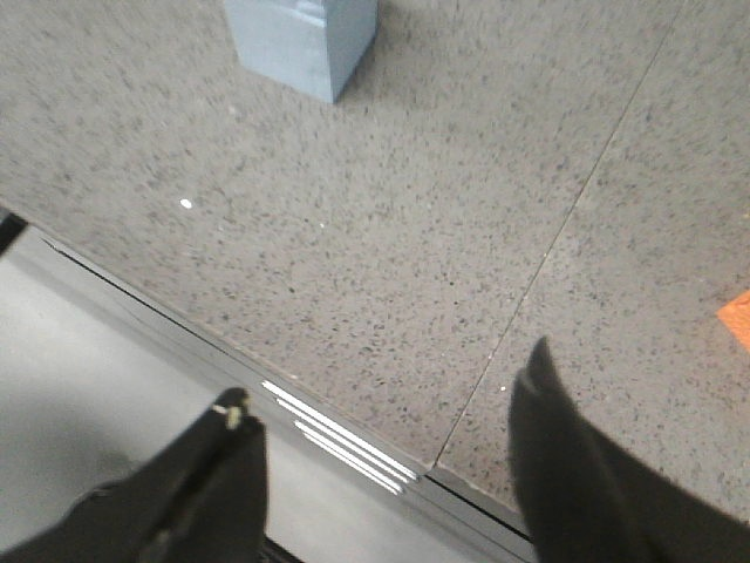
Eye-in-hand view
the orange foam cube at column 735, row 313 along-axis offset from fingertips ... 154 mm
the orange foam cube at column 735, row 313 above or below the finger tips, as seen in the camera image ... above
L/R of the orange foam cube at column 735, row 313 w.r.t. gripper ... right
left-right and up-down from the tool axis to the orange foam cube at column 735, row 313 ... 168 mm to the right / 46 mm down
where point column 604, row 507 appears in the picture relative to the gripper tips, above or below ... below
